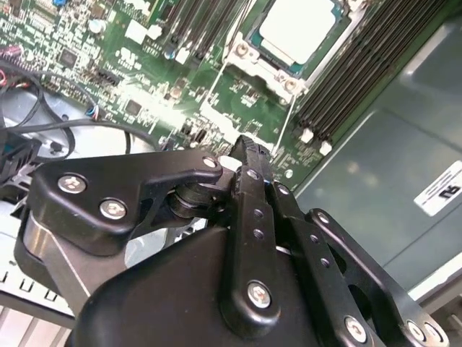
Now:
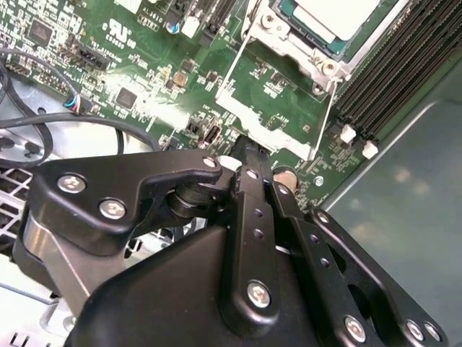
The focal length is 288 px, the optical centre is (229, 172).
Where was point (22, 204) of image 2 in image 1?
hidden
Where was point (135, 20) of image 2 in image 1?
[140, 49]
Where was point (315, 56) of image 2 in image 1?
[280, 75]
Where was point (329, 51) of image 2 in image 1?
[291, 71]
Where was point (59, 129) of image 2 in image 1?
[80, 132]
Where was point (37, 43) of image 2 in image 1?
[65, 65]
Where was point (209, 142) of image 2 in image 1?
[199, 142]
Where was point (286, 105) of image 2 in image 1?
[259, 113]
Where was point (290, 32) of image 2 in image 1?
[259, 57]
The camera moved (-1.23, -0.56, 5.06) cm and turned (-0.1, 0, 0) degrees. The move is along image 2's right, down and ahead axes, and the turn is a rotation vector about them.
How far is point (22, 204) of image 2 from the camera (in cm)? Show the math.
Same point in image 1: hidden, so can't triangulate
Estimated depth ≈ 18.0 cm
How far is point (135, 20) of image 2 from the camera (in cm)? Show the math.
Same point in image 1: (140, 49)
Lens distortion: small
With the camera's turn undone = (140, 49) rotated by (0.1, 0, 0) degrees = (140, 48)
Parallax in y = 48 − 20 = 28 px
Pixels from centre = 48 − 172 = -124 px
Depth = (focal length × move down − pixels from centre × move ahead) / parallax = (288 × (-0.56) − (-124) × 5.06) / 28 = (-161.28 − (-627.44)) / 28 = 466.16 / 28 = 16.6 cm
